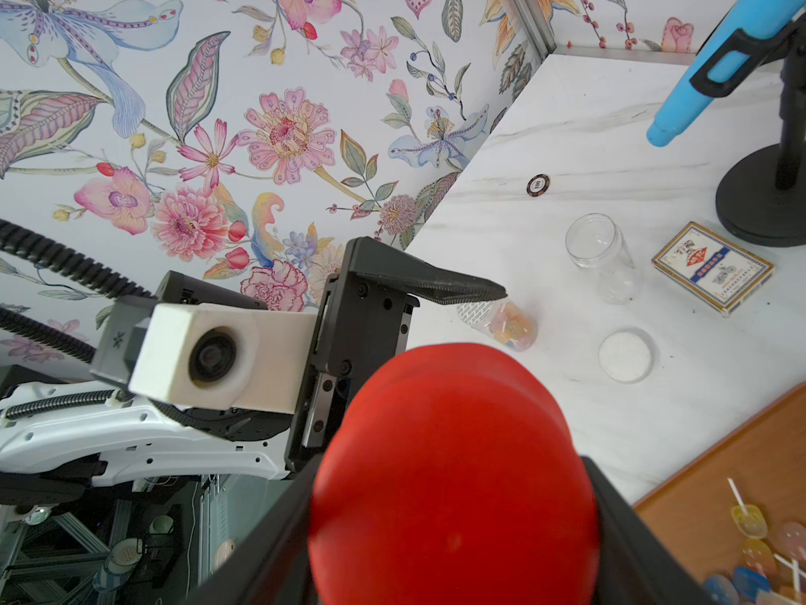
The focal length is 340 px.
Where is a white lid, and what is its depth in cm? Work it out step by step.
Pixel: (626, 354)
Edges: (625, 328), (628, 383)
Size in the image = √((628 − 625)² + (383 − 328)²) = 55 px
Physical size ≈ 6.0 cm
Distance = focal length × physical size ÷ size in the image = 340 × 6.0 ÷ 55 = 37.1 cm
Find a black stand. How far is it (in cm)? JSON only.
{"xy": [791, 192], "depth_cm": 34.0}
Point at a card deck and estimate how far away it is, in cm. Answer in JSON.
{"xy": [713, 267], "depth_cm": 35.9}
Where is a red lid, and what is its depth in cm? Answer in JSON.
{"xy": [453, 471], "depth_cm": 6.7}
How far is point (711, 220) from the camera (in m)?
0.393
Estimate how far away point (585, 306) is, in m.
0.450
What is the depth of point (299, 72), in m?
0.557
